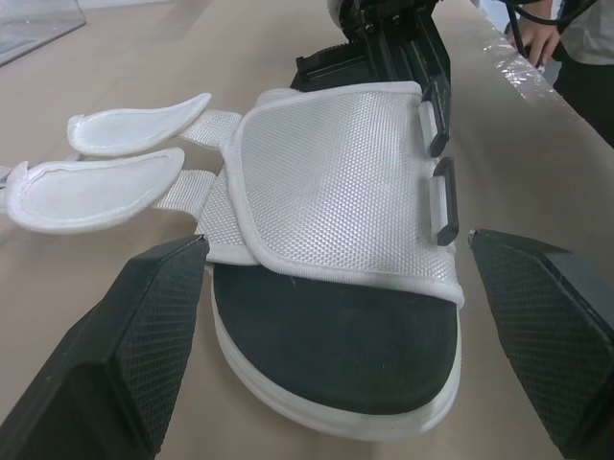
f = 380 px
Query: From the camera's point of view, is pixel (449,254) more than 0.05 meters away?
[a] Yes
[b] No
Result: a
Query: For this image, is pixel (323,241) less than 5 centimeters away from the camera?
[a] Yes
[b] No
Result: b
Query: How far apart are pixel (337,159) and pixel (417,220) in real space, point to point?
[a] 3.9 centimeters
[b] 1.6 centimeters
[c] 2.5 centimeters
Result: a
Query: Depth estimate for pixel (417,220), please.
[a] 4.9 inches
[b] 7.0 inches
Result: a
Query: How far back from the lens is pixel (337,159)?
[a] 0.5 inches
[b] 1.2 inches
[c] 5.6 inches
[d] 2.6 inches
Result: c
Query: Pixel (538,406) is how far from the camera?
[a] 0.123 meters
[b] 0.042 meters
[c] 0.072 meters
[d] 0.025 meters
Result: c
